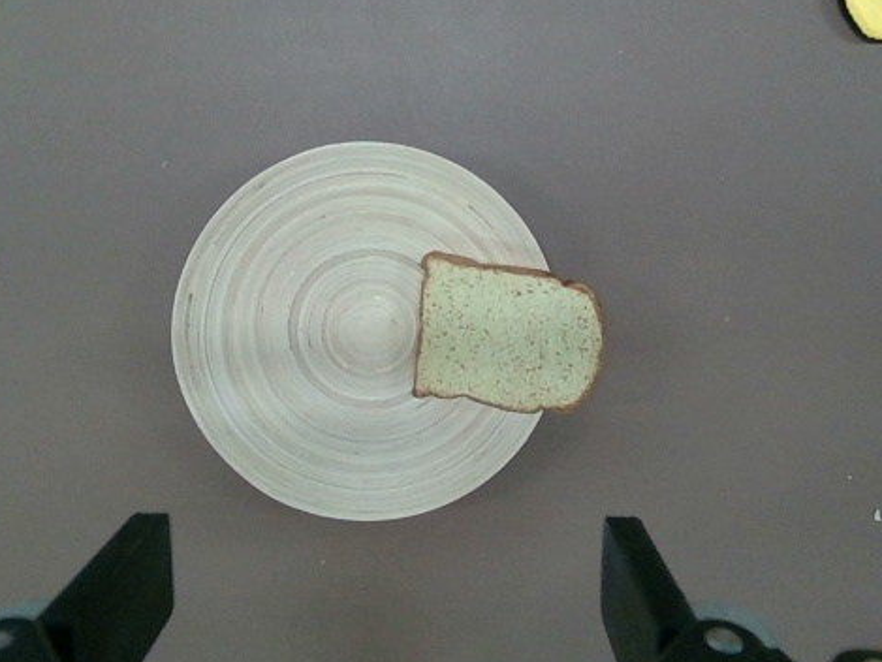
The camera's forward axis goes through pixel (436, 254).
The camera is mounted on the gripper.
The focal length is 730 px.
Q1. Give the bread's coordinates in the camera frame, in m, with axes x right, y down, z forward.
A1. 0.055, 0.061, 0.552

